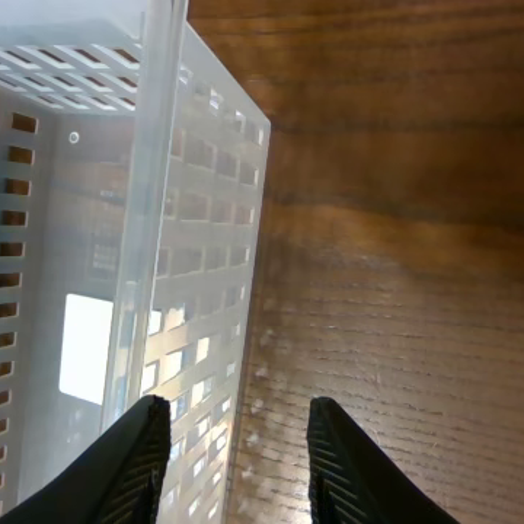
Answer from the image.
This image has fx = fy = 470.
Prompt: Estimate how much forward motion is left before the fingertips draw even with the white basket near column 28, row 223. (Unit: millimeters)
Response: The along-axis distance from the fingertips to the white basket near column 28, row 223 works out to 131 millimetres.

